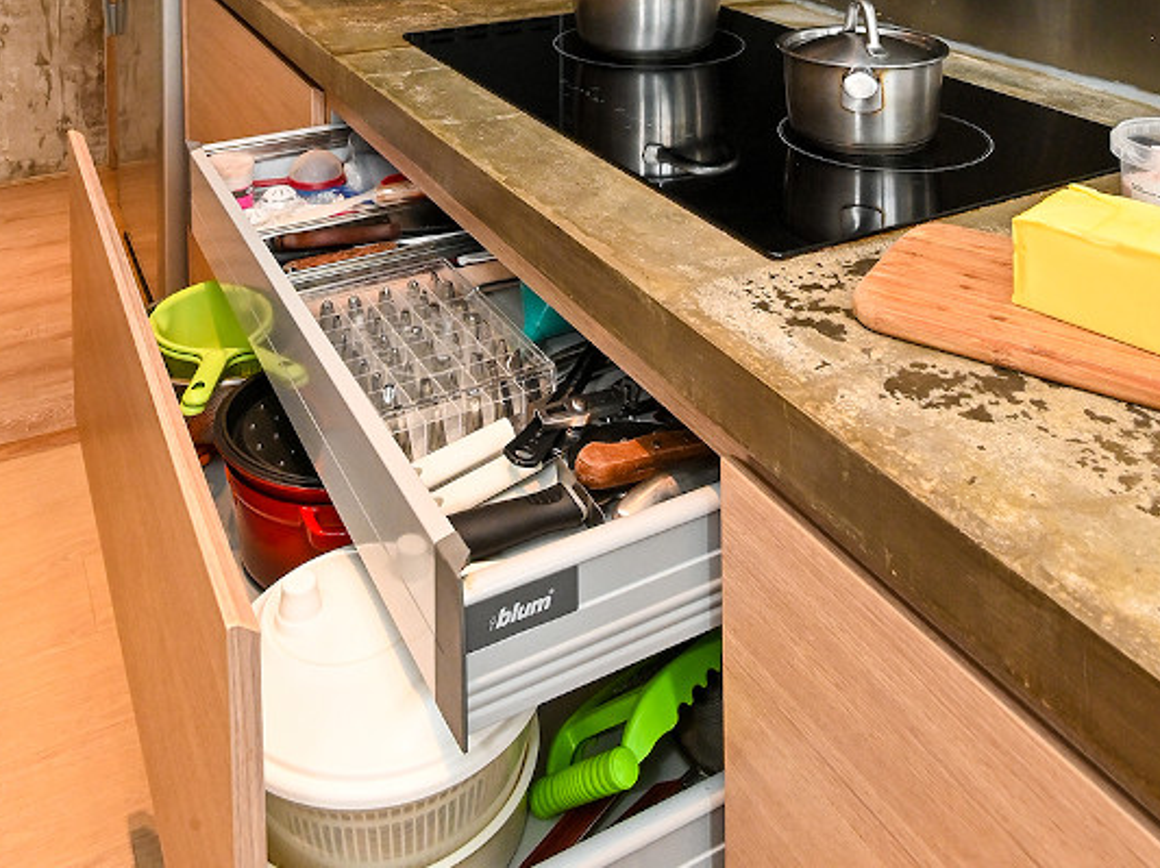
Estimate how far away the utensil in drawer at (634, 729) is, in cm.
106.2
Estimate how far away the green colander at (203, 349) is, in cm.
172.2
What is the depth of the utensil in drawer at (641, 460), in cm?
99.7
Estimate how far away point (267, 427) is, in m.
1.37
